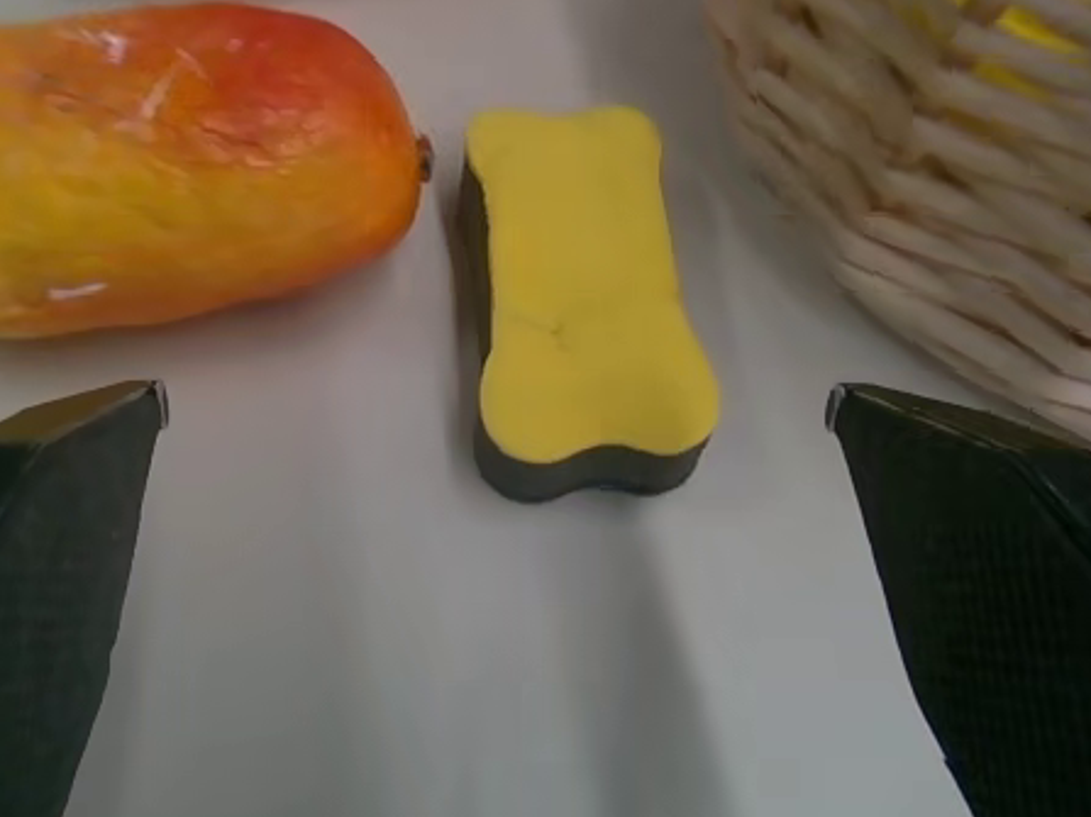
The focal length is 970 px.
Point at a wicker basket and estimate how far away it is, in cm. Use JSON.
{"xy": [992, 113], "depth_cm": 13.8}
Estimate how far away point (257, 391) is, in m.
0.172
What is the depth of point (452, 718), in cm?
14.3
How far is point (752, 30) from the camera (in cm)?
17.6
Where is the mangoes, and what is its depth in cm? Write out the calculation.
Location: (79, 162)
Endpoints: (50, 21), (91, 331)
Apparent size = √((91 - 50)² + (331 - 21)²) = 313 px
Actual size ≈ 5.0 cm
Distance = focal length · actual size / apparent size = 970 · 5.0 / 313 = 15.5 cm
